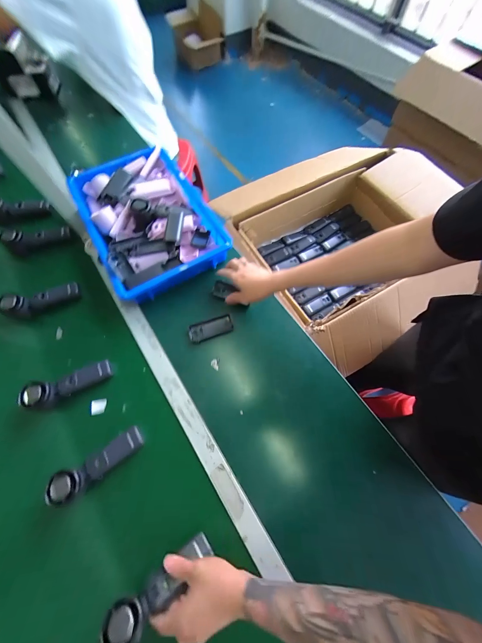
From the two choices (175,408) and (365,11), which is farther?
(365,11)

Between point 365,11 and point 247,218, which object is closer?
point 247,218

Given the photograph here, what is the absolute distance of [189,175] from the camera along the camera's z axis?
1.393 meters

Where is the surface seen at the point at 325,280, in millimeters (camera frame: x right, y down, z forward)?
(154, -78, 451)

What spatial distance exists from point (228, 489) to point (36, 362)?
74.5 cm

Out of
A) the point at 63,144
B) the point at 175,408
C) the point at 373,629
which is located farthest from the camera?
the point at 63,144

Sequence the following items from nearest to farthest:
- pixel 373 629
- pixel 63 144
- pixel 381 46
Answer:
pixel 373 629 → pixel 63 144 → pixel 381 46

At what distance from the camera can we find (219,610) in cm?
36.0

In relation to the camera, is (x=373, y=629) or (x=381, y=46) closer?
(x=373, y=629)

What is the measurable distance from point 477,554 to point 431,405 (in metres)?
0.461

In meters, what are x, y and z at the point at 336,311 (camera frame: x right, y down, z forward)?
(0.244, -0.030, 0.637)

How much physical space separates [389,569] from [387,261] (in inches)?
28.91

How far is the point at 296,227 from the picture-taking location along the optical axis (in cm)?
89.9

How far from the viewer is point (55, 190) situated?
0.560 metres

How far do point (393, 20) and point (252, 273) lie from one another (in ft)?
7.659

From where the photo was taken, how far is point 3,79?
833 mm

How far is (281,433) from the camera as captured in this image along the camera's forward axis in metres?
0.983

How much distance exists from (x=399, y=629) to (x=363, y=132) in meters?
2.779

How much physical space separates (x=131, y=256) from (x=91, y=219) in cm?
15.0

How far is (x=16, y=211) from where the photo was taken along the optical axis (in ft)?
2.203

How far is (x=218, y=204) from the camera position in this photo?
0.906 m

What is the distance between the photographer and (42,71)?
2.852 feet

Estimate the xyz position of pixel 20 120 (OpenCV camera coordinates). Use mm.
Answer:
(-897, -822, 954)
